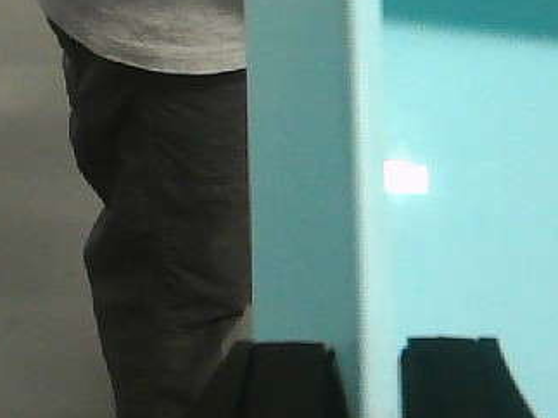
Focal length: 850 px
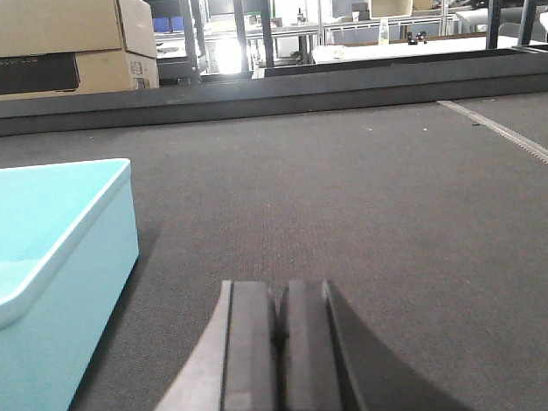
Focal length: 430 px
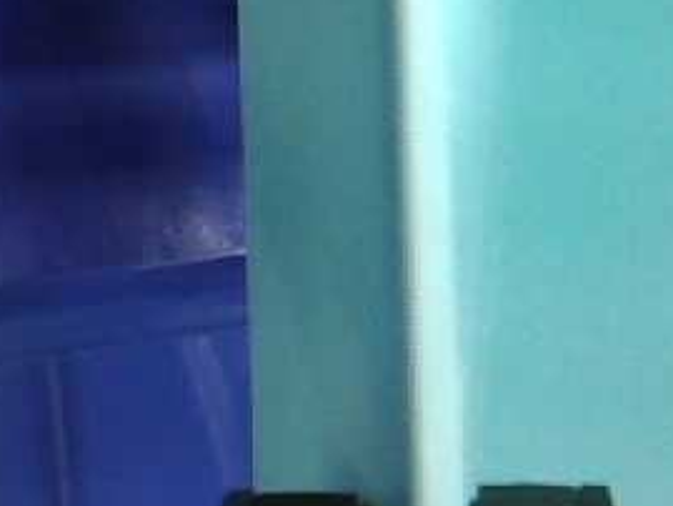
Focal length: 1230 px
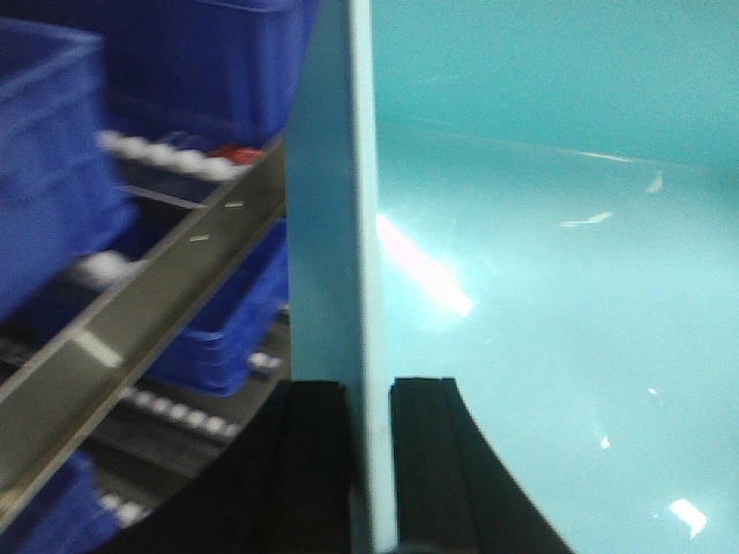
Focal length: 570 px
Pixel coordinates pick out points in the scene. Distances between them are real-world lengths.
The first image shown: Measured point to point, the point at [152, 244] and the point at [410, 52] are 642 mm apart.
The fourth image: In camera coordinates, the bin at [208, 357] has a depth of 828 mm.
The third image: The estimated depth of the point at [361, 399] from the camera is 125 mm.
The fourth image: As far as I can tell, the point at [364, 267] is 112 mm from the camera.
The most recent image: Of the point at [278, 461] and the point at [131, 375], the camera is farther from the point at [131, 375].
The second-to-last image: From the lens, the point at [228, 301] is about 344 mm away.
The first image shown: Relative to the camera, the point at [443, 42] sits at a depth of 240 mm.
